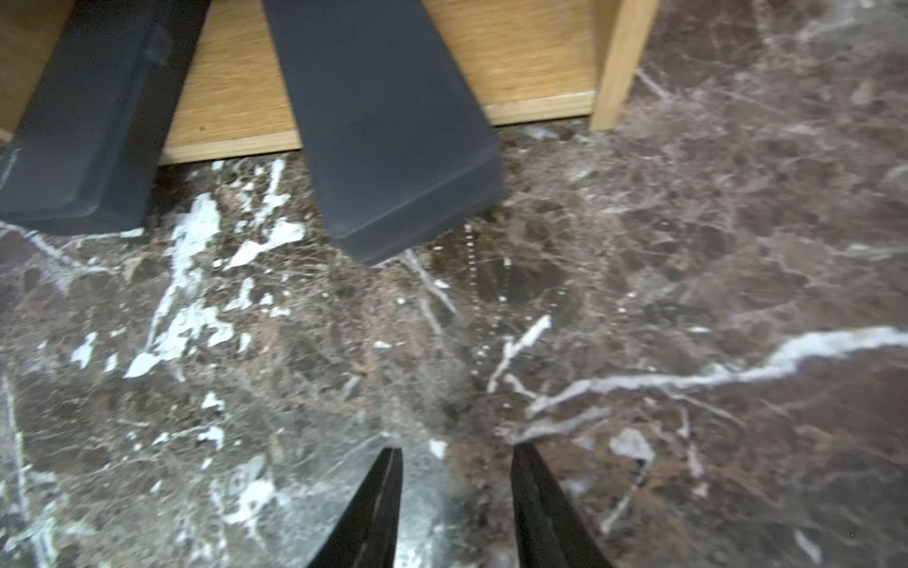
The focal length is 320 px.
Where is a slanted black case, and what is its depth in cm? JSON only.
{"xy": [388, 133], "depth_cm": 12.1}
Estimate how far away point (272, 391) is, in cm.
15.1
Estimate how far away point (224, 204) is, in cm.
19.0
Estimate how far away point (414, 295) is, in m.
0.148
